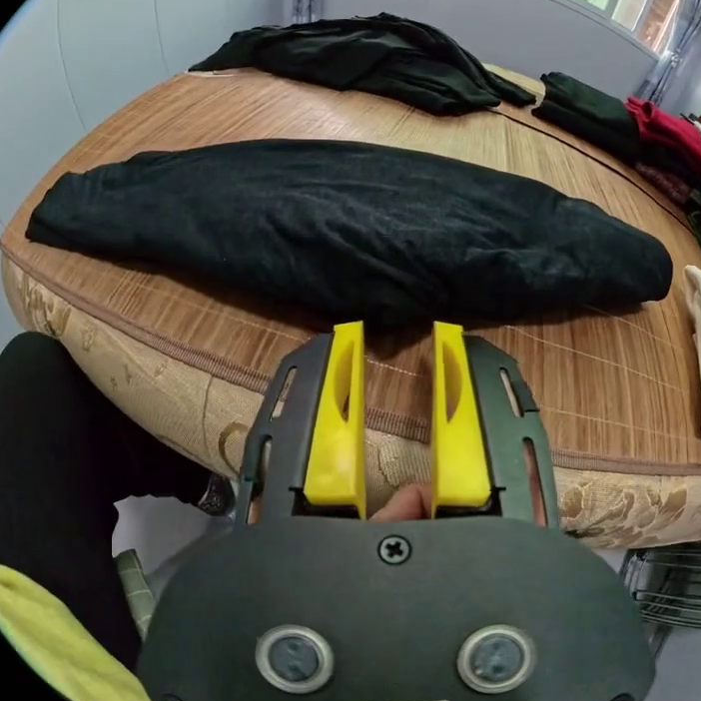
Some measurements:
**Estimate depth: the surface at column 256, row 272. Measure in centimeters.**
Depth: 22.1 centimeters.

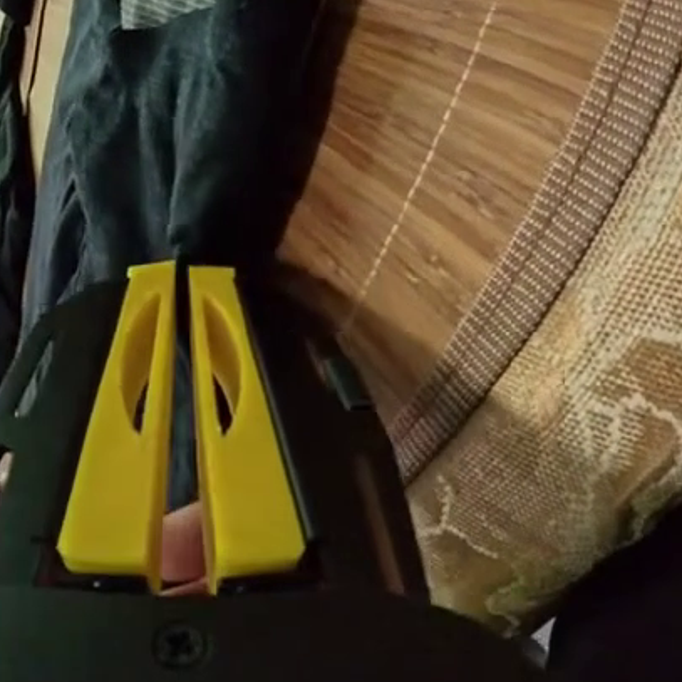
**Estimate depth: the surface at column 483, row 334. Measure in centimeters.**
Depth: 13.1 centimeters.

